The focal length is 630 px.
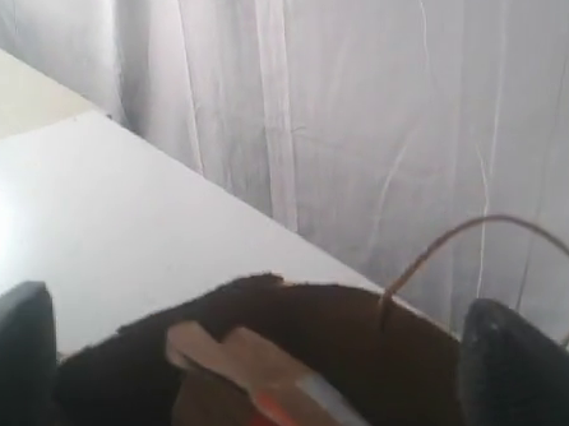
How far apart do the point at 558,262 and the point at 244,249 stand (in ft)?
1.065

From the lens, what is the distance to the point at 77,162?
37.30 inches

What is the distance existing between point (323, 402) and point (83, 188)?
0.733 meters

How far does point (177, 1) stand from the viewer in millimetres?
888

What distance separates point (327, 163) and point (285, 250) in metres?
0.133

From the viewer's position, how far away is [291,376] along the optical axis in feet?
0.727

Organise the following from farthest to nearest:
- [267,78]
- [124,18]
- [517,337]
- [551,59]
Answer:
[124,18], [267,78], [551,59], [517,337]

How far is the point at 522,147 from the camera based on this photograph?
0.579m

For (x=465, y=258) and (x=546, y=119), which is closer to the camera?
(x=546, y=119)

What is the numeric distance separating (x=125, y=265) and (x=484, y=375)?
0.643 meters

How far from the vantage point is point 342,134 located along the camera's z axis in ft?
2.432

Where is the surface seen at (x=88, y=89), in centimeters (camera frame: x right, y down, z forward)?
(-39.3, -24.7, 123.9)

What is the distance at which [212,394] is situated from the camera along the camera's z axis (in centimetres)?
22.4

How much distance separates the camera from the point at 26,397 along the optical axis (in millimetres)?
108

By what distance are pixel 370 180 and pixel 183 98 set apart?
0.385 metres

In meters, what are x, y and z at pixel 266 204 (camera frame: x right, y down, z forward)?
(-0.027, -0.012, 0.917)

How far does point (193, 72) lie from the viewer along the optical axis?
0.931m

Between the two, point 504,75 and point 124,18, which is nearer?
point 504,75

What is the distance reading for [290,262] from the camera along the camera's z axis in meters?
0.699

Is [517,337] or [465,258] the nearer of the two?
[517,337]

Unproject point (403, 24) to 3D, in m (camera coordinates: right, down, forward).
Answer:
(0.118, -0.186, 0.616)

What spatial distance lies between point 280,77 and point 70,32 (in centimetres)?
61.4

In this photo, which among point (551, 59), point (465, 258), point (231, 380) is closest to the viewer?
point (231, 380)
